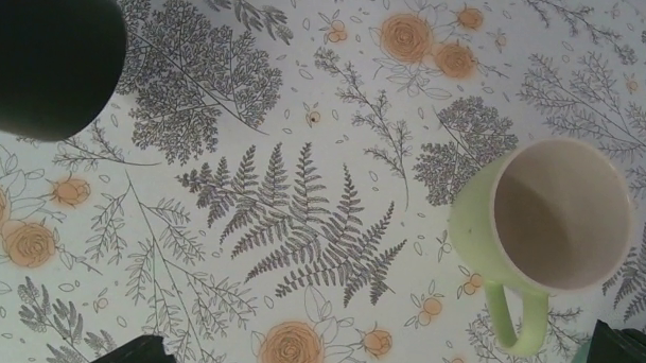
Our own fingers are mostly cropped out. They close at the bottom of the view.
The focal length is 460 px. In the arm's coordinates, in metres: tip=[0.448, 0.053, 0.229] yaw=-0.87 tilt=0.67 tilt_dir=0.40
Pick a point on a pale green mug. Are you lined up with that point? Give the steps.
Pale green mug: pixel (557, 218)
Spot straight below the gripper: (322, 309)
Offset right in the picture ≈ 0.146 m
Offset up in the picture ≈ 0.057 m
Picture right, in the arm's axes = (cos(yaw), sin(yaw)) = (cos(-0.87), sin(-0.87)) = (0.645, -0.764)
Picture up, in the arm's axes = (-sin(yaw), cos(yaw)) = (0.764, 0.645)
Move = offset right · picture right + offset up · picture up = 0.146 · (0.645, -0.764) + 0.057 · (0.764, 0.645) = (0.138, -0.075) m
New position = tip + move = (0.448, 0.053) + (0.138, -0.075) = (0.586, -0.022) m
Distance to move = √(0.138² + (-0.075)²) = 0.157 m
Lined up (within 0.02 m)? 0.157 ≥ 0.02, so no
